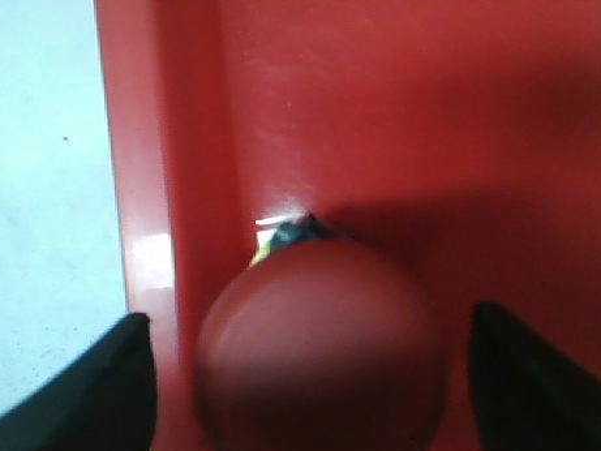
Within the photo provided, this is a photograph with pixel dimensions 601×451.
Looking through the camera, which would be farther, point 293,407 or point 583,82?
point 583,82

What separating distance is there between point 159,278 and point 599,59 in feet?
0.402

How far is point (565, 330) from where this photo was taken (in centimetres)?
16.8

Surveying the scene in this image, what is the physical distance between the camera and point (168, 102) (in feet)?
0.478

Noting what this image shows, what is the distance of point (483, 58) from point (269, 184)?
0.215 feet

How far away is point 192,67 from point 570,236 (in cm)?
10.6

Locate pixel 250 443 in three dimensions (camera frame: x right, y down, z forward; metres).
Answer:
(-0.007, 0.032, 0.097)

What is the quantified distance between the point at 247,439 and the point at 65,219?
0.348ft

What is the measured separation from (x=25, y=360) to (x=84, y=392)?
0.357 ft

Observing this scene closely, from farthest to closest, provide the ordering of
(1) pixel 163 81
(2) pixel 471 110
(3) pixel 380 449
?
(2) pixel 471 110, (1) pixel 163 81, (3) pixel 380 449

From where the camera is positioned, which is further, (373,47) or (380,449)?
(373,47)

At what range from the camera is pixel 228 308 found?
0.098 meters

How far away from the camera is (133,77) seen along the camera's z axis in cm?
14.4

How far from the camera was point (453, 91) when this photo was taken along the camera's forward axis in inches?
6.57

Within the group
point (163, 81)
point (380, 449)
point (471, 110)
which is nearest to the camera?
point (380, 449)

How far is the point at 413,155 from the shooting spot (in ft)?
0.553

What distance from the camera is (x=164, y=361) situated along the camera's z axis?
0.145 meters

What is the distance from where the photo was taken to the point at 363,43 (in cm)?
16.8

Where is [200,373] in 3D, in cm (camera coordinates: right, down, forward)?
(-1.5, 2.2, 9.9)

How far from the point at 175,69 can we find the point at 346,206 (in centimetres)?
5.7

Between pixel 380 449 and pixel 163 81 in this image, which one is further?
pixel 163 81

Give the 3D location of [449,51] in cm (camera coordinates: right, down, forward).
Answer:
(3.9, -4.6, 16.6)

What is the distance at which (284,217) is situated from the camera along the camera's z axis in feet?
0.565
